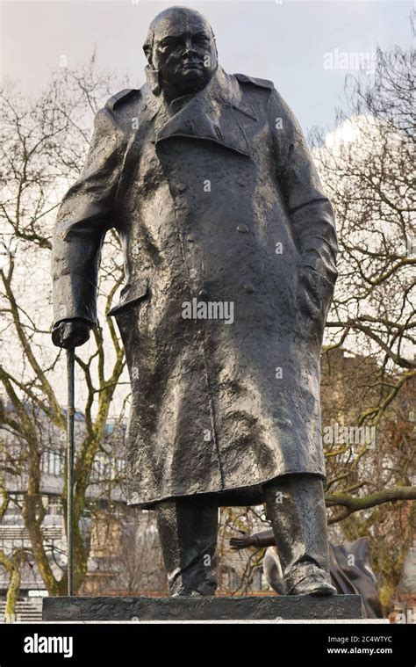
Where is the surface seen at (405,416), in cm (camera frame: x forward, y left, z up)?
(2052, -312, -132)

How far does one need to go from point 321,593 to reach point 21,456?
1744 centimetres

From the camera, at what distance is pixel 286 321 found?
18.0 ft

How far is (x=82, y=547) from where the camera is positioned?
21453 millimetres

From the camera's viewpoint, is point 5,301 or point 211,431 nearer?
point 211,431

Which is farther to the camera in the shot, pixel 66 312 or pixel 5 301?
pixel 5 301

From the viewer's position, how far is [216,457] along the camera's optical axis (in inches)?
211

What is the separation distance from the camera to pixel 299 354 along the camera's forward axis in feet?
17.9

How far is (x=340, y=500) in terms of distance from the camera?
55.5 feet

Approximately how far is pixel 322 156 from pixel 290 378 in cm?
1628

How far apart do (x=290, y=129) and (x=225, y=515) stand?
16176mm

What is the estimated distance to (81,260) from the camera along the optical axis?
592 cm

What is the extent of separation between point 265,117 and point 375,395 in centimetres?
1430

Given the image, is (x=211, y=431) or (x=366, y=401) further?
(x=366, y=401)

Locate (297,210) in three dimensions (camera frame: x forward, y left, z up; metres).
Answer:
(5.80, -0.40, 0.55)

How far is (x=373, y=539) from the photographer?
81.9 feet

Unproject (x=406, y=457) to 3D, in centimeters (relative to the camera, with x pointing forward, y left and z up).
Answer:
(1992, -306, -190)

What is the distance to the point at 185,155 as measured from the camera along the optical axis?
224 inches

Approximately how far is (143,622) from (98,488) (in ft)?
67.1

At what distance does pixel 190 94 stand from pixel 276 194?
59 centimetres

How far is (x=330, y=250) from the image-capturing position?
5.75m
